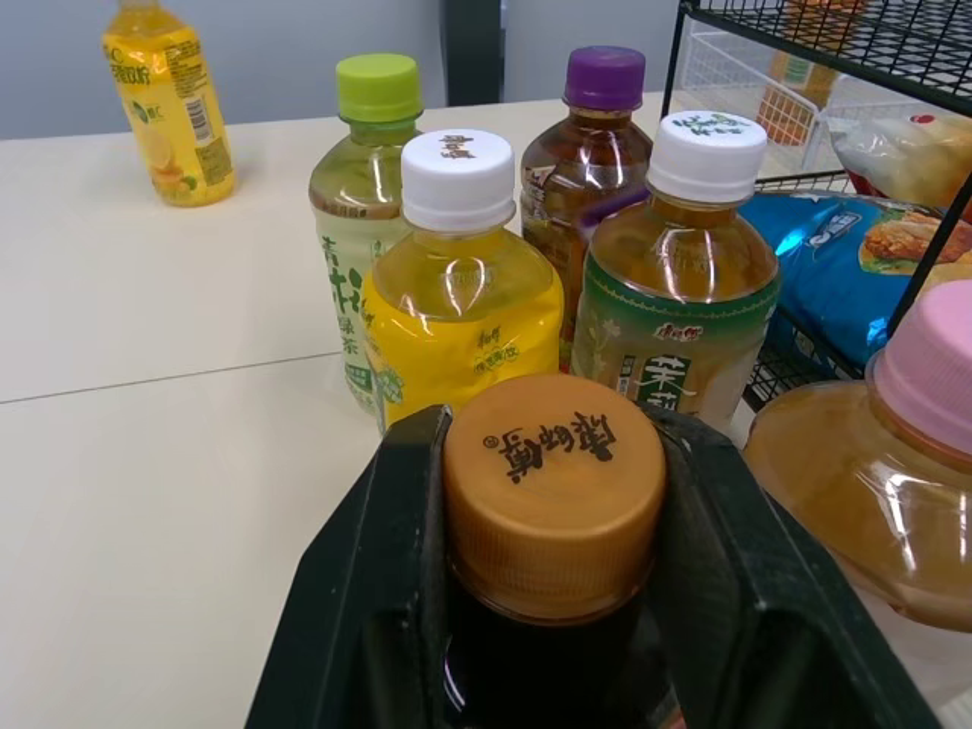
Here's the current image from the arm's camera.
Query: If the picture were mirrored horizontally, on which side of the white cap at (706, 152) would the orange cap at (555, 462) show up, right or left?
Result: Right.
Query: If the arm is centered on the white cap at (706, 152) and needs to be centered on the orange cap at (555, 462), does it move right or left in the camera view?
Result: Left.
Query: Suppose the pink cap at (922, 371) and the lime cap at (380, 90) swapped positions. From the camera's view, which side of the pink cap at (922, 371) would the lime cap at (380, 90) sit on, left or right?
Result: Right.
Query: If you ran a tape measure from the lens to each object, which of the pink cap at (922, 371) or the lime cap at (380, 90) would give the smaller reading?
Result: The pink cap.
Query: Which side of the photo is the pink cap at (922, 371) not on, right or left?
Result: Left.
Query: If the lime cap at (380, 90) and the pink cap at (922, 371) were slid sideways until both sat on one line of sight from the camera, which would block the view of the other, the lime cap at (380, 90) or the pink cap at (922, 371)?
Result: The pink cap.
